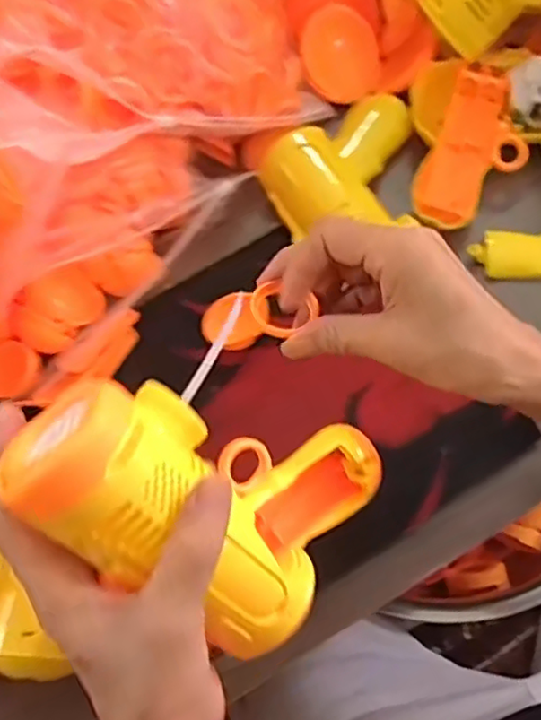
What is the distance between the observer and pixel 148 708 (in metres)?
0.22

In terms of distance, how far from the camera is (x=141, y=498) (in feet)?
0.75

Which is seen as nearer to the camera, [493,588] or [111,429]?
[111,429]

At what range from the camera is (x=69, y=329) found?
1.464 ft

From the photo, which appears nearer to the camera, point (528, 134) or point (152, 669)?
point (152, 669)

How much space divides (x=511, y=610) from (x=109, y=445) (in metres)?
0.45

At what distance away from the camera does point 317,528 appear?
29.9cm

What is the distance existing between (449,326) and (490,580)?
1.193 ft

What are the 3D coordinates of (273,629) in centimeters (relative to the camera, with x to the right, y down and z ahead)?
(0.1, 11.8, 26.2)

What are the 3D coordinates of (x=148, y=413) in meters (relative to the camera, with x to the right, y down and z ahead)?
(-0.045, 0.021, 0.242)

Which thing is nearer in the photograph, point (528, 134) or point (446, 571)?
point (528, 134)

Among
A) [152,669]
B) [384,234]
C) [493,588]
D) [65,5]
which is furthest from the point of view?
[493,588]

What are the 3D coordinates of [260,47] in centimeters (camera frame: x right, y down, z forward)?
(-0.4, -20.4, 45.8)

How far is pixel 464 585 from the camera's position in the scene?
555 mm

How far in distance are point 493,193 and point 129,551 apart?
36.9cm

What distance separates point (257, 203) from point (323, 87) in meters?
0.10

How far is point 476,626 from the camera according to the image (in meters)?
0.54

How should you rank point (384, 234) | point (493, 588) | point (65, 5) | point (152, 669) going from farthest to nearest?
point (493, 588) > point (65, 5) > point (384, 234) > point (152, 669)

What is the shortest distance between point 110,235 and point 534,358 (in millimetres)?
291

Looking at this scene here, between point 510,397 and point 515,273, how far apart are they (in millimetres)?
185

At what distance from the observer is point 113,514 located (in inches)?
8.86

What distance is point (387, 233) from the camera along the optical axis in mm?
290

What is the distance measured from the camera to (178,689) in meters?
0.22
